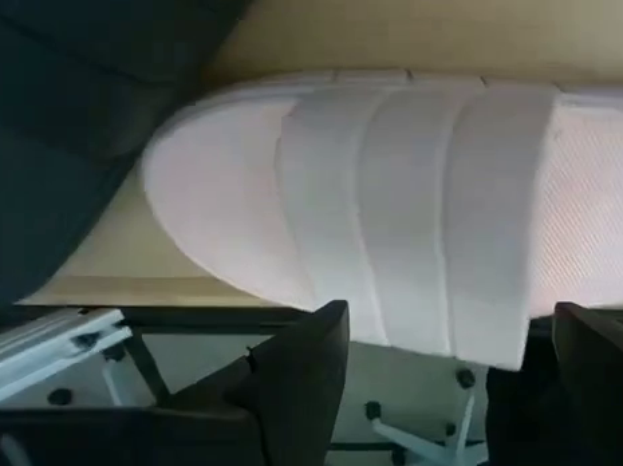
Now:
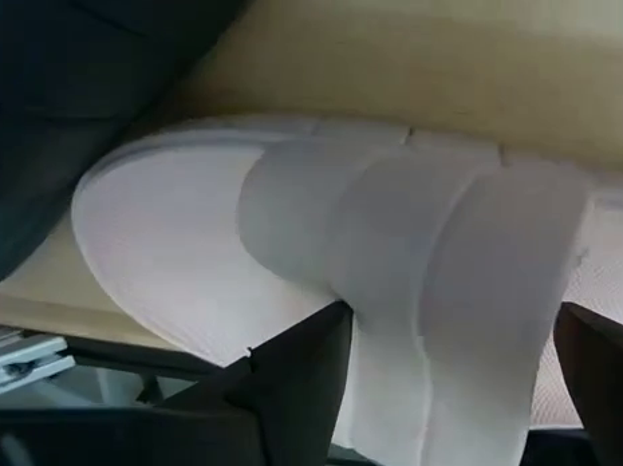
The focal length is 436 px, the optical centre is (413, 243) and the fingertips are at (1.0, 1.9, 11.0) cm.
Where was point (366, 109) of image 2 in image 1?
[367, 62]
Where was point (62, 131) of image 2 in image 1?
[135, 89]
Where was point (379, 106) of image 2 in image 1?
[378, 58]
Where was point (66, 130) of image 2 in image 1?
[139, 87]
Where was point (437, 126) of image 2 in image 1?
[426, 68]
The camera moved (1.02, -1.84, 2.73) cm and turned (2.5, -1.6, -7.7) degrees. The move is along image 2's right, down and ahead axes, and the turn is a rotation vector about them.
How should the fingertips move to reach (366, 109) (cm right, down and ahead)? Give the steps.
Same point in image 1: (367, 62)
Lens distortion: small
With the camera's turn undone = (367, 62) rotated by (-2.5, 1.6, 7.7) degrees = (403, 81)
Parallax in x = 403 - 366 = 37 px
Pixels from centre = 403 - 413 = -10 px
Depth = (focal length · move right - pixels from centre · move ahead) / parallax = (436 · 1.02 - (-10) · 2.73) / 37 = (444.72 - (-27.3)) / 37 = 472.02 / 37 = 12.8 cm
Right of the camera = (x - centre x) · depth / focal length = (366 - 413) · 12.8 / 436 = -1.4 cm
Down from the camera = (y - centre y) · depth / focal length = (109 - 243) · 12.8 / 436 = -3.9 cm
From the fingertips = (right, down, depth) - fingertips = (-1.4, -3.9, 12.8) - (1.0, 1.9, 11.0) = (-2.4, -5.8, 1.8) cm
Between the fingers? no
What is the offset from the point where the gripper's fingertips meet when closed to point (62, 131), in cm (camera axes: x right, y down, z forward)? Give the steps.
Same point in image 1: (135, 89)
Lens distortion: small
With the camera's turn undone = (135, 89) rotated by (-2.5, 1.6, 7.7) degrees = (177, 79)
Parallax in x = 177 - 62 = 115 px
Pixels from centre = 177 - 413 = -236 px
Depth = (focal length · move right - pixels from centre · move ahead) / parallax = (436 · 1.02 - (-236) · 2.73) / 115 = (444.72 - (-644.28)) / 115 = 1089 / 115 = 9.5 cm
Right of the camera ≈ -7.8 cm
Down from the camera ≈ -2.5 cm
From the fingertips = (right, down, depth) - fingertips = (-7.8, -2.5, 9.5) - (1.0, 1.9, 11.0) = (-8.8, -4.4, -1.5) cm
Between the fingers? no
